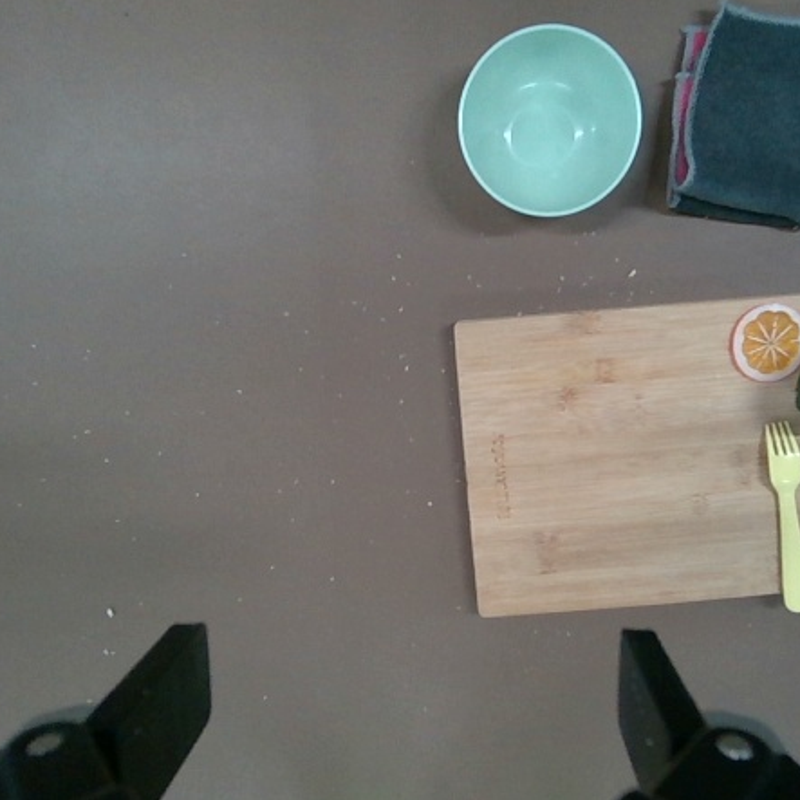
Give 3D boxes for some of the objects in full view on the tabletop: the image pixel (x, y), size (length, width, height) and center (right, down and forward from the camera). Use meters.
- mint green bowl: [551, 116], [0.118, 0.116, 0.049], [0.101, -0.188, 0.473] m

